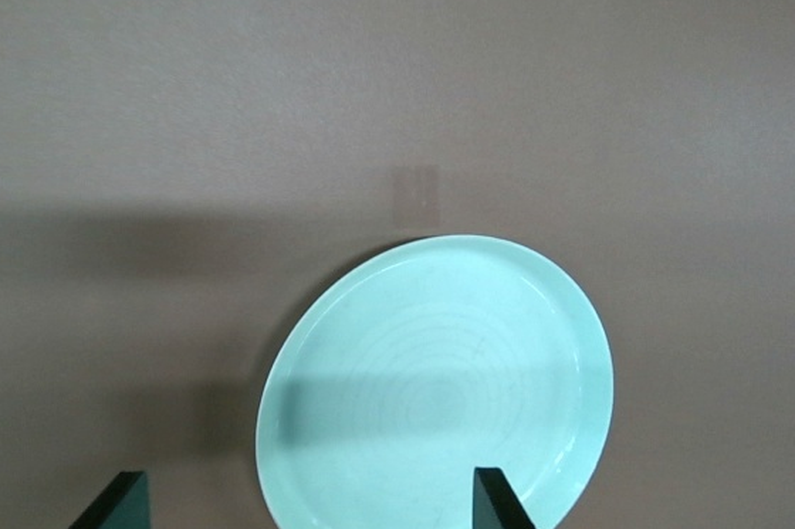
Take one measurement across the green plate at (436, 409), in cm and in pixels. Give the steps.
True span ~ 18.5 cm
Opposite edges: (276, 523), (589, 302)
Apparent span = sqrt((589 - 276)**2 + (523 - 302)**2) = 383 px
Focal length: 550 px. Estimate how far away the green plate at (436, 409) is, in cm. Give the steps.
Depth = focal length * true span / apparent span = 550 * 18.5 / 383 = 26.6 cm
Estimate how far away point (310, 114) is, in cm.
23.5
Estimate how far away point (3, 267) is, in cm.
21.6
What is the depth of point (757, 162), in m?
0.302
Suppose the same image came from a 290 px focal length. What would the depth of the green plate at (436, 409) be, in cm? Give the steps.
Depth = focal length * true span / apparent span = 290 * 18.5 / 383 = 14.0 cm
